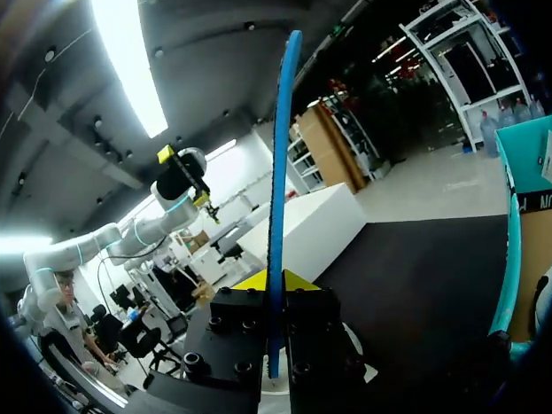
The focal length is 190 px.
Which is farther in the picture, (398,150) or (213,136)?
(213,136)

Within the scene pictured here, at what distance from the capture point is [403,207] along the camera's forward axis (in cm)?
176.1

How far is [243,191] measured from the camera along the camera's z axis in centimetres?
420.7

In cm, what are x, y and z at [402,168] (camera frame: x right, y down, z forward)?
(211.9, -62.9, 257.6)

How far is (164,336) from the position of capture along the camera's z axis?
1.554m

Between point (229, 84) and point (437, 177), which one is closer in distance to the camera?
point (437, 177)

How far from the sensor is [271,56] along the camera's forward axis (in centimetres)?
297.7

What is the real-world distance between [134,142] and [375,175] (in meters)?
4.753

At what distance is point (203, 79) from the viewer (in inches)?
109.60

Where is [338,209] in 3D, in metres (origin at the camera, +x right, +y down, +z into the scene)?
(0.161, 0.007, 0.469)

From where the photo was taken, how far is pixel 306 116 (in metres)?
3.242

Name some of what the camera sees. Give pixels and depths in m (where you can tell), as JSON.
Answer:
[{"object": "shoebox", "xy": [510, 261]}, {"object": "white box", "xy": [320, 229], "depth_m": 0.446}, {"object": "insole", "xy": [280, 172], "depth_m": 0.089}]

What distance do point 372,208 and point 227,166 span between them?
3792 mm

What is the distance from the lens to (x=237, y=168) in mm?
4877

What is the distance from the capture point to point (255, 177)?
16.321 feet

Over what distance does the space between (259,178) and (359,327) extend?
169.12 inches

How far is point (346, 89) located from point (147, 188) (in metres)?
5.251

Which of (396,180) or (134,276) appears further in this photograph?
(396,180)
